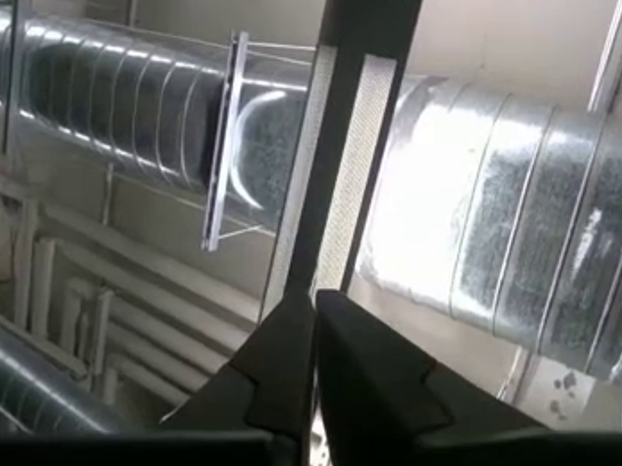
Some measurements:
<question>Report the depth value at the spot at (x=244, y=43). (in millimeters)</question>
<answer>approximately 1665mm</answer>
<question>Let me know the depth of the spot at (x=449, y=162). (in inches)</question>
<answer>approximately 57.3in</answer>
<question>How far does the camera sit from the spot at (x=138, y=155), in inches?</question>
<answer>approximately 77.7in</answer>
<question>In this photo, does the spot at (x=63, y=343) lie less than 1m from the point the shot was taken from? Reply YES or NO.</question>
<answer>NO</answer>
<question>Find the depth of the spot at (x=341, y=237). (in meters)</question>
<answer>approximately 1.382m</answer>
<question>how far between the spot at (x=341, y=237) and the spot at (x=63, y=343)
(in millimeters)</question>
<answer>approximately 2003mm</answer>
